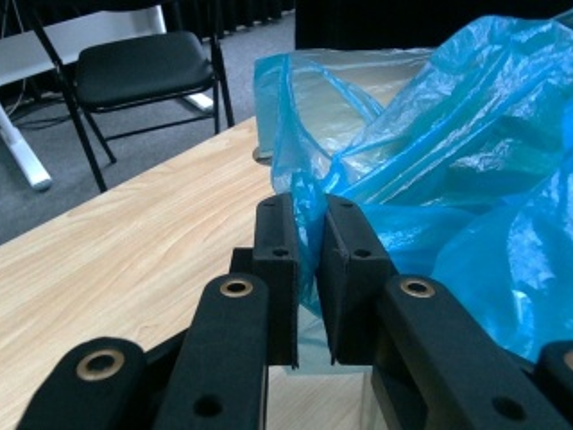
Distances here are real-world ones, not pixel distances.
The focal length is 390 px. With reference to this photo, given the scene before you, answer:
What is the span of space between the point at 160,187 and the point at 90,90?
2.361 ft

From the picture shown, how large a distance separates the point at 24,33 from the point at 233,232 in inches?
60.80

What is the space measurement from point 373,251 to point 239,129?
1.548ft

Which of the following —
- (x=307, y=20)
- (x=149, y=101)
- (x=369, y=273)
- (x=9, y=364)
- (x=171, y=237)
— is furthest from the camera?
(x=307, y=20)

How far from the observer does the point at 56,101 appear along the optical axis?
71.24 inches

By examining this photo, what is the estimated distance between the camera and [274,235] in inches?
3.45

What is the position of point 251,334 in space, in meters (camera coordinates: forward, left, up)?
(0.061, 0.006, -0.019)

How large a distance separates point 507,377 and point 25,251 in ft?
1.439

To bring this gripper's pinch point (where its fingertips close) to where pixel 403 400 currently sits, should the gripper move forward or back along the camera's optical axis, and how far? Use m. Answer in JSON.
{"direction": "back", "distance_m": 0.044}

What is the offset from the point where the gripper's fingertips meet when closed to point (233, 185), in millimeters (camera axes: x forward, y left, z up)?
(332, 65, 42)

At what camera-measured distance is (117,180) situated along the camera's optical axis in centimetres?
141.6

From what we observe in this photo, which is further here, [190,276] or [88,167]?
[88,167]

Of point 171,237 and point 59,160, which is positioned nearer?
point 171,237

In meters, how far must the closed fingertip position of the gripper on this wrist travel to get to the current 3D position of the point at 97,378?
0.069

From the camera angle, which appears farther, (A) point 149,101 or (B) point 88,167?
(B) point 88,167

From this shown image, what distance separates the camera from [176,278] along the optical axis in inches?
13.93

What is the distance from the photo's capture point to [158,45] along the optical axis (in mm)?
1179

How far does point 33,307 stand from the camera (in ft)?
1.094

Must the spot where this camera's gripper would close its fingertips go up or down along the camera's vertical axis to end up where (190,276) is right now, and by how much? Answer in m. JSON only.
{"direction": "down", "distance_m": 0.049}

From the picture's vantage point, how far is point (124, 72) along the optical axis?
1.056 metres

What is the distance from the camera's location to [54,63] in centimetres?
94.7

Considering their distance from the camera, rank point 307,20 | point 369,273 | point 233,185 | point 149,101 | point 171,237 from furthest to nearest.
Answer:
1. point 307,20
2. point 149,101
3. point 233,185
4. point 171,237
5. point 369,273

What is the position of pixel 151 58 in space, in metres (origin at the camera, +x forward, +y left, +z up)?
(1.112, 0.395, 0.457)

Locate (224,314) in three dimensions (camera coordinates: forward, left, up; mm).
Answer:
(65, 10, -17)

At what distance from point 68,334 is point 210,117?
1.432 metres

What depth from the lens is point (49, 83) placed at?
70.53 inches

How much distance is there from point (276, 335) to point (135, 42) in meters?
1.341
